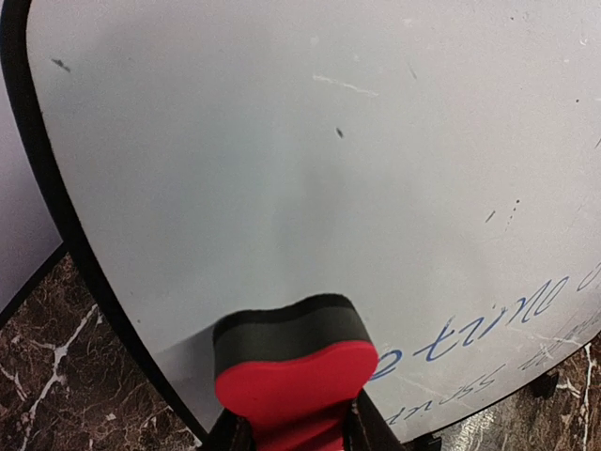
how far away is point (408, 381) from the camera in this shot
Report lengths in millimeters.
Somewhere near 129 mm.
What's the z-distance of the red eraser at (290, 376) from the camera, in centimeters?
Close to 6.9 cm.
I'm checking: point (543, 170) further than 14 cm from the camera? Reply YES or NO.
NO
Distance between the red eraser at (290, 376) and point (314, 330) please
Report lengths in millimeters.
My estimate is 12 mm.
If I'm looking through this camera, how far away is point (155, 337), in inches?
It's about 3.1 in away.
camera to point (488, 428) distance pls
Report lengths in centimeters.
The depth is 22.7 cm.
